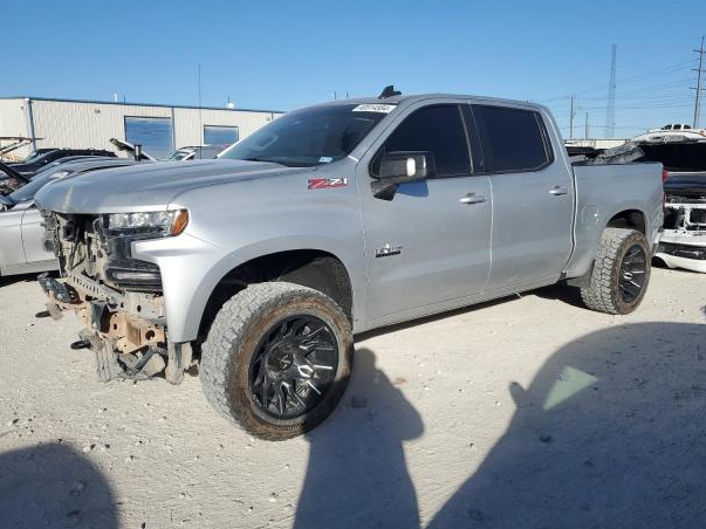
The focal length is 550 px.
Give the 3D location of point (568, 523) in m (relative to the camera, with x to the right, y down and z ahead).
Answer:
(0.92, 1.11, 2.35)

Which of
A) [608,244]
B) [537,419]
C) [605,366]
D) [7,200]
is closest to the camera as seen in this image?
[537,419]

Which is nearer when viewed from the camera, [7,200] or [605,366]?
[605,366]

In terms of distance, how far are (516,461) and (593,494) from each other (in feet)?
1.30

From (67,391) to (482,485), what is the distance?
2.79 metres

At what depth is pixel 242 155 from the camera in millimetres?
4076

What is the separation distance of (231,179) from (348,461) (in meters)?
1.63

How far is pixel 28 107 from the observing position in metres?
30.3

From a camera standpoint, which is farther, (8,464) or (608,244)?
(608,244)

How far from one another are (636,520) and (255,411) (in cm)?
184

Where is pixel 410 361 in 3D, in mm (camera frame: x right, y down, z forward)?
(431, 725, 4155)

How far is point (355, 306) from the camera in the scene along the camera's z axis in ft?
11.3

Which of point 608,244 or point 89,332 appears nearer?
point 89,332

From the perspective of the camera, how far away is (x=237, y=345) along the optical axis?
282 centimetres

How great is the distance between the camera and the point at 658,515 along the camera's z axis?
2.40 meters

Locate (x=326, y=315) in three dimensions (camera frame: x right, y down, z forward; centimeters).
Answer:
(-15, 29, 315)

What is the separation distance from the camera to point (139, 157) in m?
10.5

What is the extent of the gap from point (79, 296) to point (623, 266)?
4.57 metres

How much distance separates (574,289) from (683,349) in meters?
1.80

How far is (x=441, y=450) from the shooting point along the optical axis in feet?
9.74

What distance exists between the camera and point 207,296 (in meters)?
2.80

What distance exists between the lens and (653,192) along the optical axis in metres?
5.37

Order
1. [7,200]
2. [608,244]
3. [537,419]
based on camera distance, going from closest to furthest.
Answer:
[537,419] → [608,244] → [7,200]
